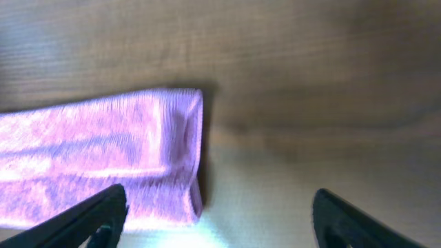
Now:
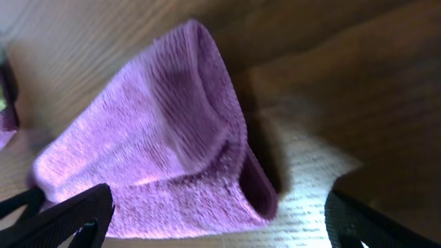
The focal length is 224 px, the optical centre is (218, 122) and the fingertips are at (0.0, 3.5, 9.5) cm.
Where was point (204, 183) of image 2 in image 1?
[165, 184]
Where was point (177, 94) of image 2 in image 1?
[175, 126]
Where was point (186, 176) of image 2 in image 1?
[148, 177]
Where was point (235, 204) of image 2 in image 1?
[185, 203]
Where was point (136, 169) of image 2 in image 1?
[108, 159]
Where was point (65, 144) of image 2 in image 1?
[30, 121]
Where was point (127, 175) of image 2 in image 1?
[96, 162]
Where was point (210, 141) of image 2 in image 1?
[177, 158]
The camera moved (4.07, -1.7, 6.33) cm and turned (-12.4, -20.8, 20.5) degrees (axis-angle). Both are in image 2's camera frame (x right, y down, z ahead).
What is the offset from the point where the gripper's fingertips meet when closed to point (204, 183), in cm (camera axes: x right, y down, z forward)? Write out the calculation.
Same point in image 1: (165, 184)
Lens distortion: small
With the camera's turn undone = (165, 184) rotated by (12.4, 20.8, -20.5) degrees = (262, 134)
Parallax in x = 262 - 204 = 58 px
Pixels from centre = 262 - 218 = 44 px
Depth = (focal length * move right - pixels from centre * move ahead) / parallax = (224 * 4.07 - 44 * 6.33) / 58 = (911.68 - 278.52) / 58 = 633.16 / 58 = 10.9 cm
Right of the camera = (x - centre x) * depth / focal length = (204 - 218) * 10.9 / 224 = -0.7 cm
Down from the camera = (y - centre y) * depth / focal length = (183 - 122) * 10.9 / 224 = 3.0 cm
Offset = (right, down, depth) - fingertips = (-0.7, 3.0, 10.9) - (0.0, 3.5, 9.5) = (-0.7, -0.5, 1.4) cm
Would the fingertips close on that exact spot? no
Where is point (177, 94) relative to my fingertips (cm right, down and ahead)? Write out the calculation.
Same point in image 1: (175, 126)
Lens distortion: small
With the camera's turn undone = (175, 126) rotated by (12.4, 20.8, -20.5) degrees = (251, 78)
Parallax in x = 251 - 177 = 74 px
Pixels from centre = 251 - 218 = 33 px
Depth = (focal length * move right - pixels from centre * move ahead) / parallax = (224 * 4.07 - 33 * 6.33) / 74 = (911.68 - 208.89) / 74 = 702.79 / 74 = 9.5 cm
Right of the camera = (x - centre x) * depth / focal length = (177 - 218) * 9.5 / 224 = -1.7 cm
Down from the camera = (y - centre y) * depth / focal length = (94 - 122) * 9.5 / 224 = -1.2 cm
Offset = (right, down, depth) - fingertips = (-1.7, -1.2, 9.5) - (0.0, 3.5, 9.5) = (-1.7, -4.7, 0.0) cm
Would the fingertips close on that exact spot? no
